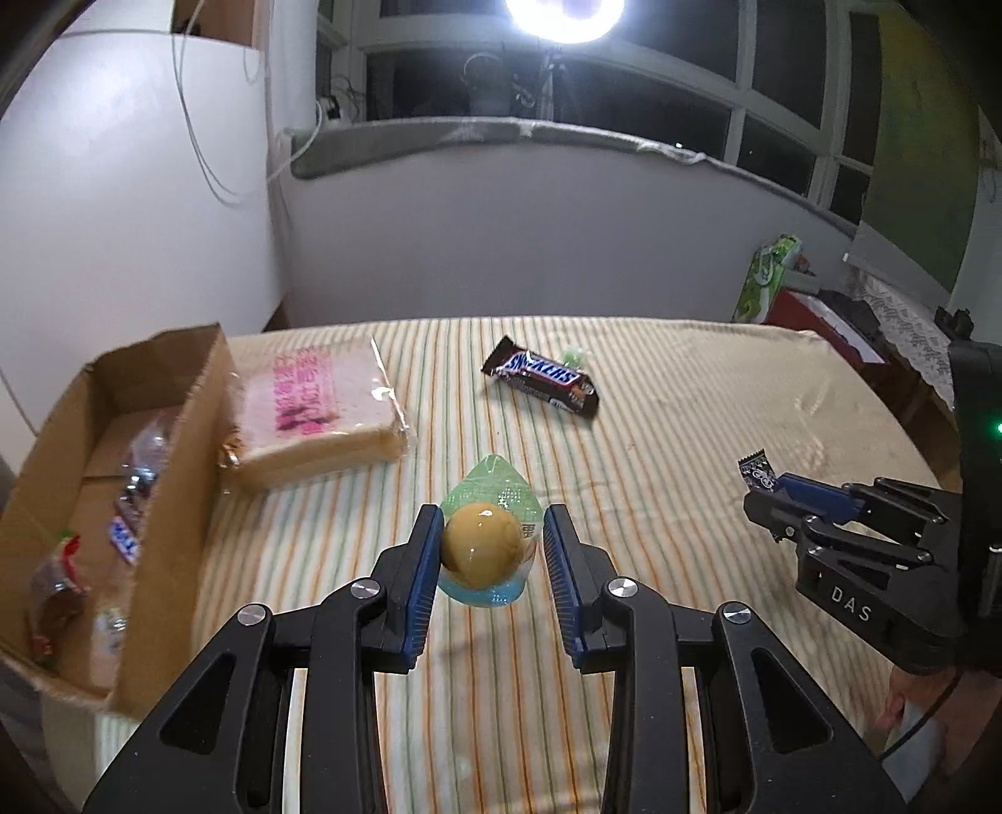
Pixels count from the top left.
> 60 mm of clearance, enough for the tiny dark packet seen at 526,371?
yes
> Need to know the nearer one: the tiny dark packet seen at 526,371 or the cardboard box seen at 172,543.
the cardboard box
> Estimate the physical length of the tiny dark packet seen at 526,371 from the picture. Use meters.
0.085 m
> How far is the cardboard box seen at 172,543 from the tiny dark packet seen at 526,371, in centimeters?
23.9 cm
